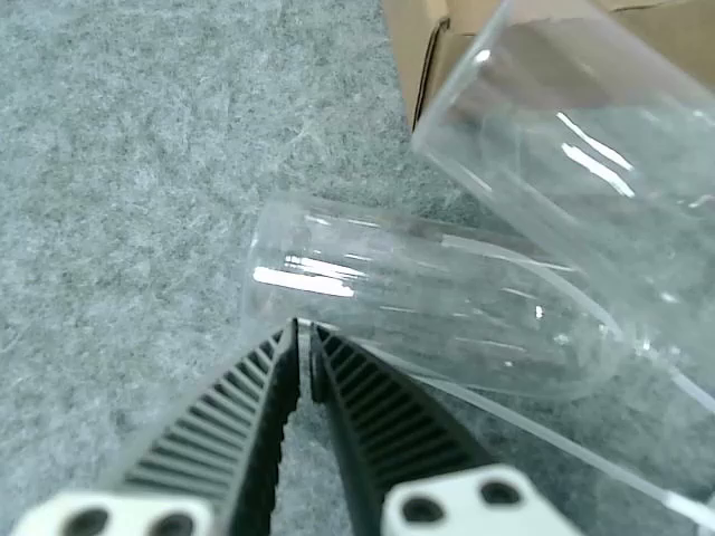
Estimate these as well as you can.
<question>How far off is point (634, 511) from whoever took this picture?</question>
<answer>about 14.9 cm</answer>
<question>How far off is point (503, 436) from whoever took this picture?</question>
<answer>about 15.1 cm</answer>
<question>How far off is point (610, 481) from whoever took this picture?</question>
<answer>about 15.0 cm</answer>
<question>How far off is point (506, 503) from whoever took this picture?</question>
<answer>about 7.4 cm</answer>
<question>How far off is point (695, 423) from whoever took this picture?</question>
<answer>about 15.0 cm</answer>
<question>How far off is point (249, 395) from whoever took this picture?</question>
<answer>about 10.0 cm</answer>
